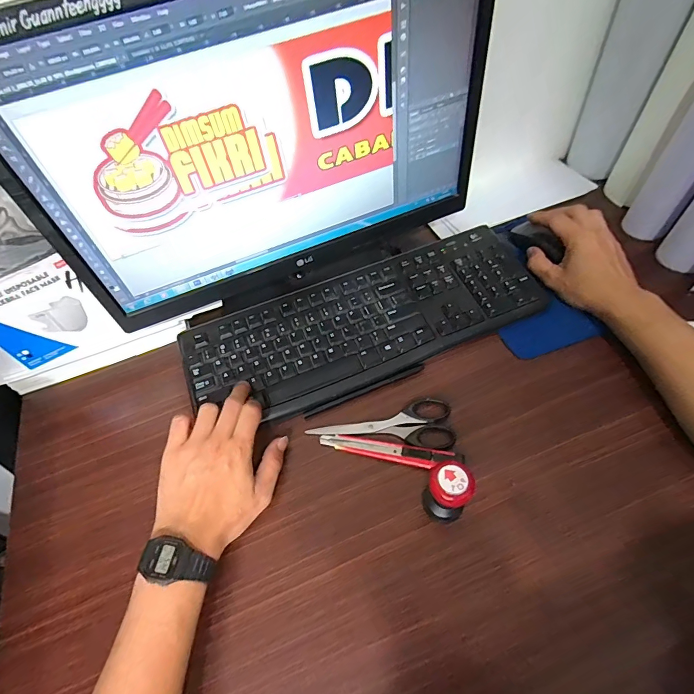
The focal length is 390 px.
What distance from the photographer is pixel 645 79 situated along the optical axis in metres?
0.514

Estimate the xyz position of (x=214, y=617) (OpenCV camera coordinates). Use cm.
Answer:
(-11.6, 23.5, 33.1)

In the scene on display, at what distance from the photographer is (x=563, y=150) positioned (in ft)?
2.125

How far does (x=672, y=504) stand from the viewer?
14.21 inches

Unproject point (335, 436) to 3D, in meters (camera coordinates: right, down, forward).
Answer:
(-0.013, 0.096, 0.417)

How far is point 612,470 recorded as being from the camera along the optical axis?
38.4cm

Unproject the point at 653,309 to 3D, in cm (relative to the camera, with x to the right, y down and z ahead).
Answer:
(32.3, -3.9, 42.8)

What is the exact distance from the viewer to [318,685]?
1.002 feet

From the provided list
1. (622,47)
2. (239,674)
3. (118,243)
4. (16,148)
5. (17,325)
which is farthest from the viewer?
(622,47)

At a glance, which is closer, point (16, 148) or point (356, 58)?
point (16, 148)

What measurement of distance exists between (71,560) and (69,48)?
1.418ft

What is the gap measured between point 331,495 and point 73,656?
10.42 inches

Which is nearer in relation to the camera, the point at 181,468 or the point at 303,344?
the point at 181,468

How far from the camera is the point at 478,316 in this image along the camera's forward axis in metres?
0.476

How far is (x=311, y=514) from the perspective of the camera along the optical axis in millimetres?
372

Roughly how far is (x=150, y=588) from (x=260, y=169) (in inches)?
14.52

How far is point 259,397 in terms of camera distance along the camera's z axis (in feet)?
1.420

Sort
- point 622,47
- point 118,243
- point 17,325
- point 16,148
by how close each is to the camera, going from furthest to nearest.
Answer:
point 622,47 → point 17,325 → point 118,243 → point 16,148

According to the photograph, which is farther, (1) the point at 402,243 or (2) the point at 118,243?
(1) the point at 402,243

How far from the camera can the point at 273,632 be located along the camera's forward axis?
32.3cm

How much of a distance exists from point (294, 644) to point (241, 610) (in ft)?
0.173

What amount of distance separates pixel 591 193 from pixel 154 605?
2.524ft

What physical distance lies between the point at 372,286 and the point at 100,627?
0.451 metres
